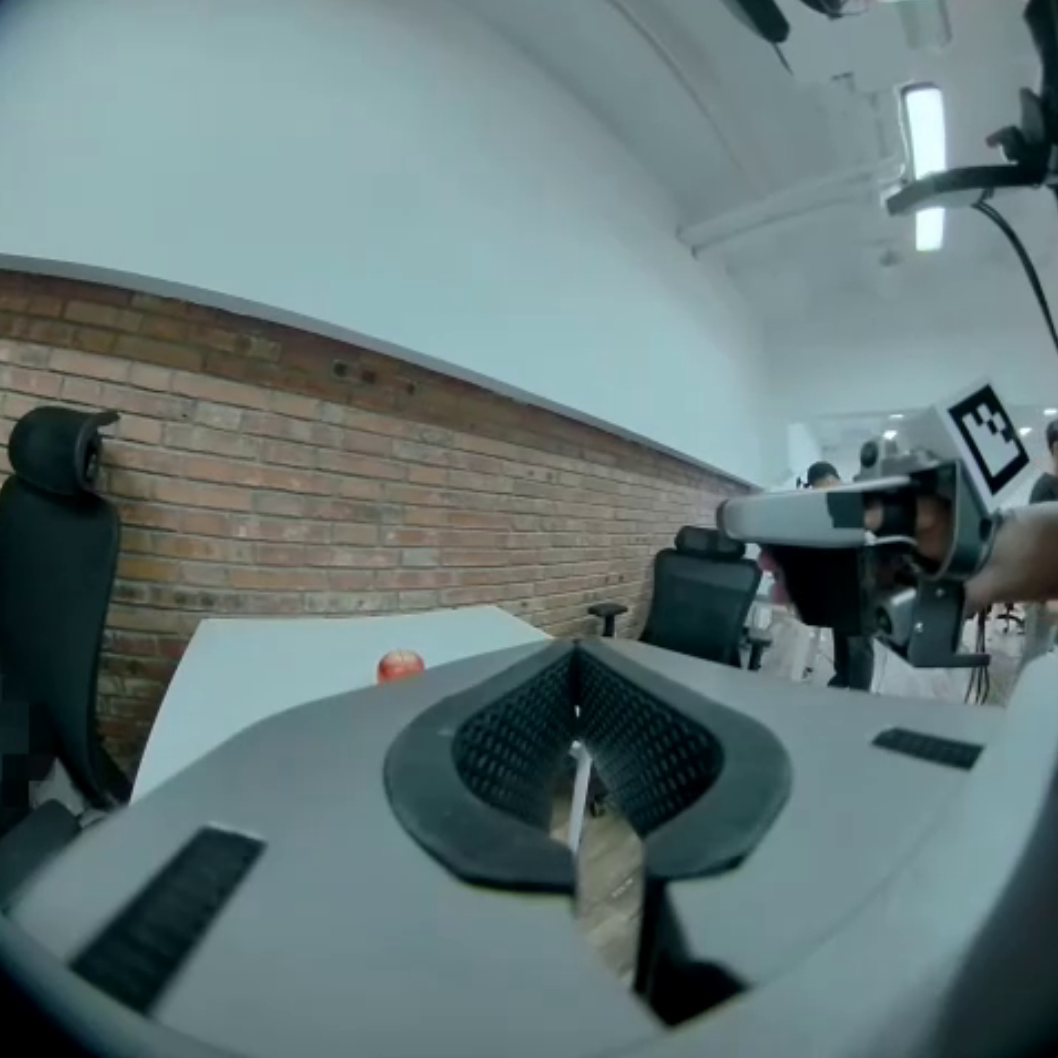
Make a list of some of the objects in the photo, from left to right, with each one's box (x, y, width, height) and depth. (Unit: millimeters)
1. red apple: [377, 650, 49, 33], 463 mm
2. black office chair: [588, 526, 182, 144], 1474 mm

